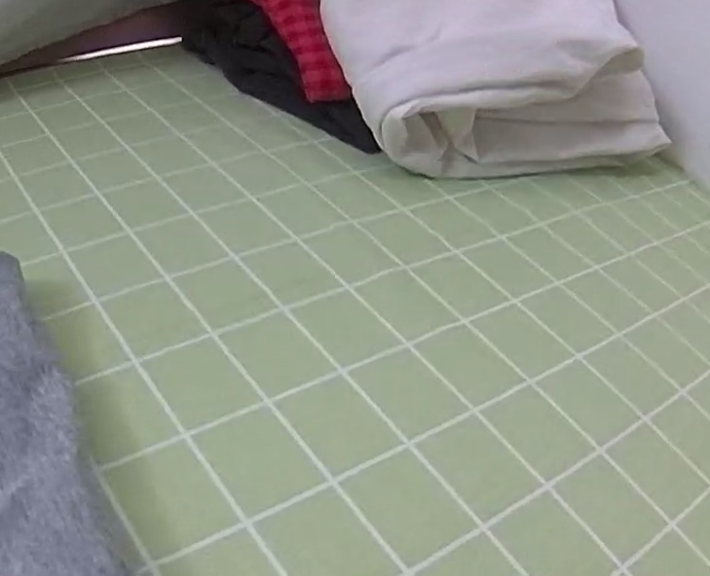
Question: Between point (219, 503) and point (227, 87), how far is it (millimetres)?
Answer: 381 mm

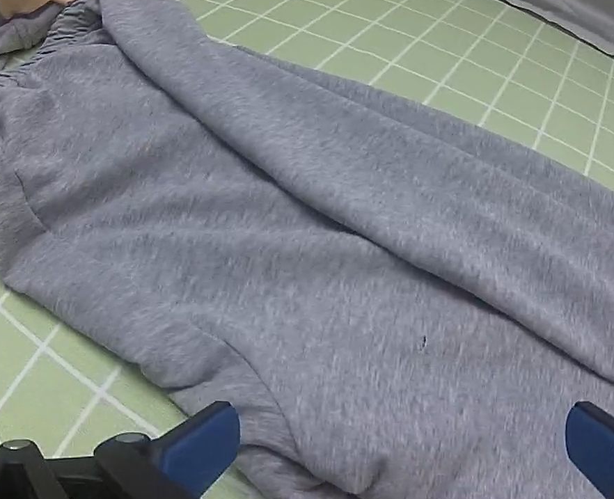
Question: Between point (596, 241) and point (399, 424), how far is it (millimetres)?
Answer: 156 mm

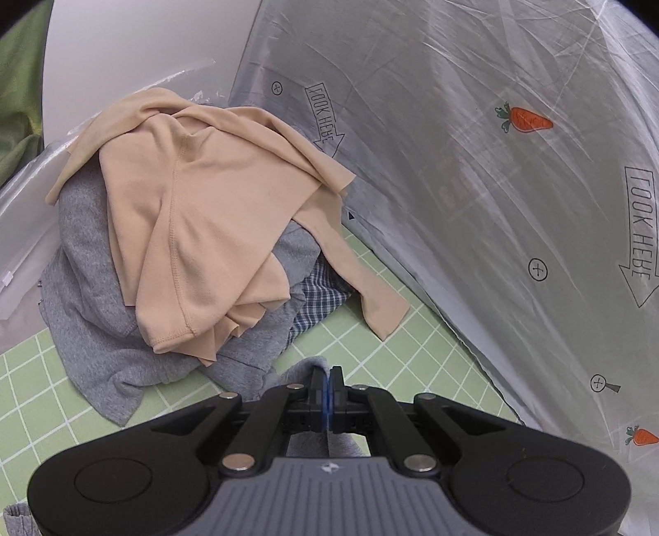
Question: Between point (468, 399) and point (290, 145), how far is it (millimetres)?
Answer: 380 mm

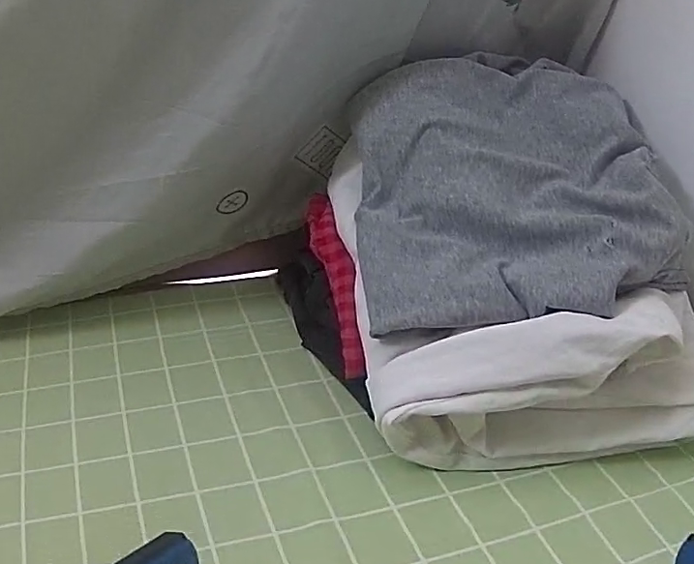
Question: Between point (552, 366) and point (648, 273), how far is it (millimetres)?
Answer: 99 mm

